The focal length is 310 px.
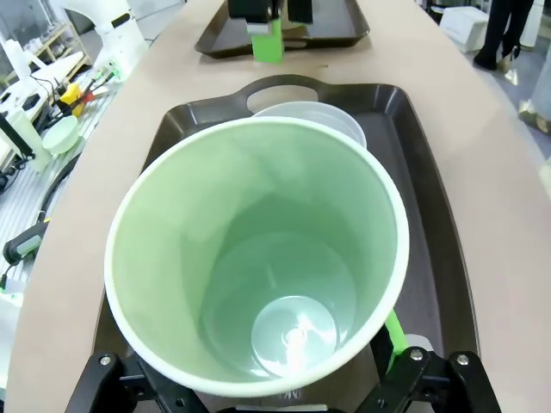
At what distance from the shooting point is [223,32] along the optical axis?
528mm

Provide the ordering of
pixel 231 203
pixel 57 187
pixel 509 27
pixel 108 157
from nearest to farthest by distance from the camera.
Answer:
pixel 231 203 → pixel 108 157 → pixel 57 187 → pixel 509 27

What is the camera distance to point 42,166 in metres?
0.63

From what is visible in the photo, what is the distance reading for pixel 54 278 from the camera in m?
0.28

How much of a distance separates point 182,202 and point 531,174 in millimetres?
354

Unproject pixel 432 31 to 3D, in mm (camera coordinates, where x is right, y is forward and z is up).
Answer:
(284, 447, 335)

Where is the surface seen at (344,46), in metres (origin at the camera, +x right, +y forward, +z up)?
(0.107, 0.430, 0.265)

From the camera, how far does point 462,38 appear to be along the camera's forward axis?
5.947ft

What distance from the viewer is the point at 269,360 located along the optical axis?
167 millimetres

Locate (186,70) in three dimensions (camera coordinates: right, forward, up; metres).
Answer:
(-0.150, 0.467, 0.243)

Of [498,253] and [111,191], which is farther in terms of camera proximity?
[111,191]

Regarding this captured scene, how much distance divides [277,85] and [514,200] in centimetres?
29.1

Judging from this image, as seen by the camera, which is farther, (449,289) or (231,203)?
(449,289)

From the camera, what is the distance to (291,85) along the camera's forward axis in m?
0.35

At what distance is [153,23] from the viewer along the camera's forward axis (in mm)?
3183

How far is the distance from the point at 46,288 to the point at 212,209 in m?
0.28

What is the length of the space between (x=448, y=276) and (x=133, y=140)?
0.40 meters

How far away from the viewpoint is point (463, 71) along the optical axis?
1.216 feet

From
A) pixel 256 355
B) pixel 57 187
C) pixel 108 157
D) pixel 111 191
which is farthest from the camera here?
pixel 57 187

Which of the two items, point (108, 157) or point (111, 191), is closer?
point (111, 191)

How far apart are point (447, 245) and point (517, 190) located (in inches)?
5.14

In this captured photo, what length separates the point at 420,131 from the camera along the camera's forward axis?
0.906 feet
